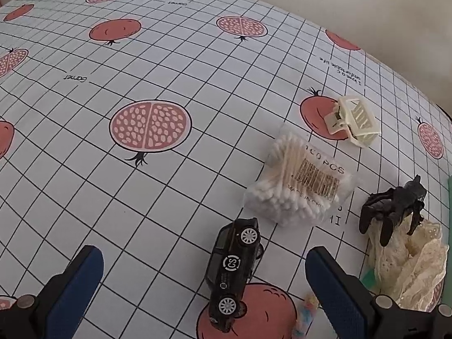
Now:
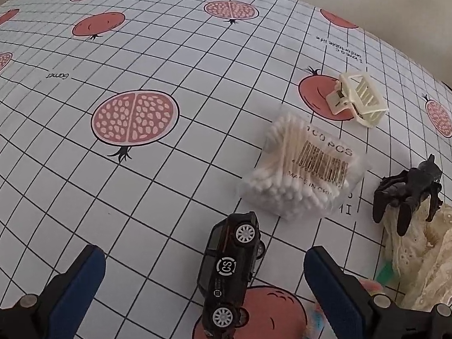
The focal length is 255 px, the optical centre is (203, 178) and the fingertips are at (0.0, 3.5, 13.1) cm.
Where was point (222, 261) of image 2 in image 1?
[228, 258]
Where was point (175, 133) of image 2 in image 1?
[187, 143]
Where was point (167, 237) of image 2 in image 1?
[178, 236]
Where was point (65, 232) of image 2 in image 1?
[83, 227]
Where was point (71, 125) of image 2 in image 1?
[89, 128]
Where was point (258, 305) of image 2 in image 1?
[254, 300]
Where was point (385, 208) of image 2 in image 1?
[370, 221]
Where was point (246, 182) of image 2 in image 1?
[250, 192]
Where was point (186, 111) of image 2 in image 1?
[198, 123]
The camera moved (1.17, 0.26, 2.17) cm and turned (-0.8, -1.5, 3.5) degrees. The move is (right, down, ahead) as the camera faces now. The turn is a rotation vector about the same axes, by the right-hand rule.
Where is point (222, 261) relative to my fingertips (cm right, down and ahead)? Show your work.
Match in image 1: (228, 258)
Lens distortion: small
With the camera's turn undone = (228, 258) rotated by (0.8, 1.5, -3.5) degrees = (239, 252)
Disparity in x = 239 - 222 = 17 px
Pixels from centre = 239 - 203 = 36 px
Depth = (focal length · move right - pixels from centre · move ahead) / disparity = (255 · 1.17 - 36 · 2.17) / 17 = (298.35 - 78.12) / 17 = 220.23 / 17 = 13.0 cm
Right of the camera ≈ 1.0 cm
Down from the camera ≈ 4.4 cm
Offset = (right, down, depth) - fingertips = (1.0, 4.4, 13.0) - (0.0, 3.5, 13.1) = (1.0, 0.9, -0.1) cm
If I closed now, would that point be between the fingertips? yes
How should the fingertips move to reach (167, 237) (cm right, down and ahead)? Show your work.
Match in image 1: (178, 236)
Lens distortion: small
With the camera's turn undone = (178, 236) rotated by (0.8, 1.5, -3.5) degrees = (188, 233)
Disparity in x = 188 - 167 = 21 px
Pixels from centre = 188 - 203 = -15 px
Depth = (focal length · move right - pixels from centre · move ahead) / disparity = (255 · 1.17 - (-15) · 2.17) / 21 = (298.35 - (-32.55)) / 21 = 330.9 / 21 = 15.8 cm
Right of the camera = (x - centre x) · depth / focal length = (167 - 203) · 15.8 / 255 = -2.2 cm
Down from the camera = (y - centre y) · depth / focal length = (237 - 178) · 15.8 / 255 = 3.7 cm
Offset = (right, down, depth) - fingertips = (-2.2, 3.7, 15.8) - (0.0, 3.5, 13.1) = (-2.2, 0.2, 2.7) cm
If I closed now, would that point be between the fingertips? no
